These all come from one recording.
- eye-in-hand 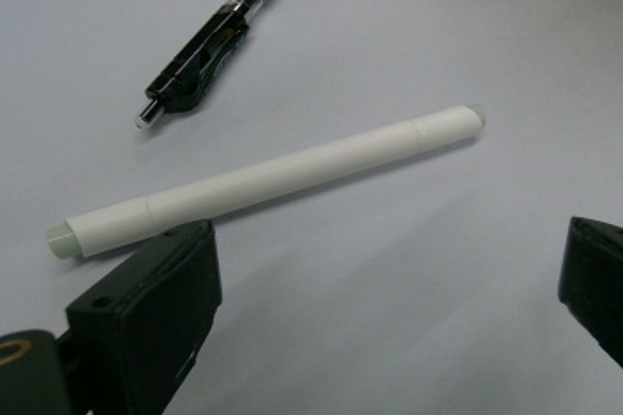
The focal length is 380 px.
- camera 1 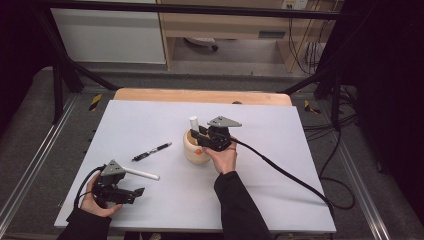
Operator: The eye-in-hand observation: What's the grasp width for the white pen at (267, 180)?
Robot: 0.5 inches
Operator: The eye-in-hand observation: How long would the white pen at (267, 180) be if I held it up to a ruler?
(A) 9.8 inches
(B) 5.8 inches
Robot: (B)
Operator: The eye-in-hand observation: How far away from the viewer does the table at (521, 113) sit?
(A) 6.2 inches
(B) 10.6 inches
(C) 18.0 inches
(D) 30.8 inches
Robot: (A)
